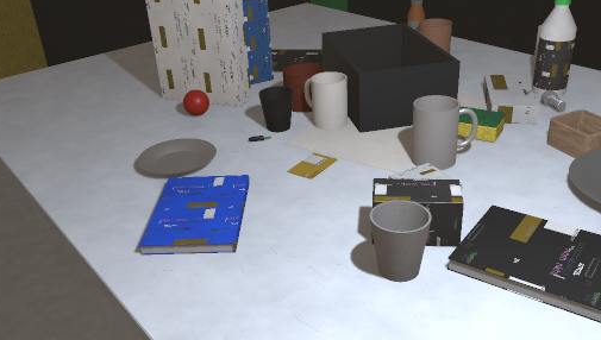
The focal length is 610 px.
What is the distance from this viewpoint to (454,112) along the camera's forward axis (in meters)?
1.01

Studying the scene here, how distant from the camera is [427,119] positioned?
1.02 m

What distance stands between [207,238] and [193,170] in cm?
25.2

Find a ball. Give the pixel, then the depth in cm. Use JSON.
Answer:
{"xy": [195, 102], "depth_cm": 129.6}

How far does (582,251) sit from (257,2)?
2.976ft

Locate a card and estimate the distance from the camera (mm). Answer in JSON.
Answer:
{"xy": [312, 165], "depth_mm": 1095}

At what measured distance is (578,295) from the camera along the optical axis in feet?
2.39

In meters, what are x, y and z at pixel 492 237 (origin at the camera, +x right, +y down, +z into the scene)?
(0.263, 0.092, 0.843)

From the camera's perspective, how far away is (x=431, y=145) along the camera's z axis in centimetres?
103.6

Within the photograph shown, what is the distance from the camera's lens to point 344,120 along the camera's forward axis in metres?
1.23

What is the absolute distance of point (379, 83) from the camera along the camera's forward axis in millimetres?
1168

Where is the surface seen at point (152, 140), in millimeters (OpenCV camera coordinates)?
(-298, -59, 1230)

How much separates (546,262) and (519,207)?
0.17 meters

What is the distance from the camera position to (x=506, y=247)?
820mm

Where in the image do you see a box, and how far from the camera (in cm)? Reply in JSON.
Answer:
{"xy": [511, 98], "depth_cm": 122.6}

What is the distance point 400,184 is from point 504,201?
194 mm

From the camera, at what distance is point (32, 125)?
133.8cm
